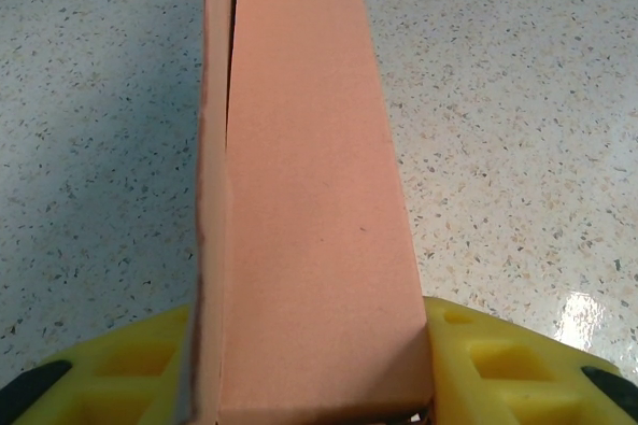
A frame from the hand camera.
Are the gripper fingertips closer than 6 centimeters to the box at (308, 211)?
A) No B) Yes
B) Yes
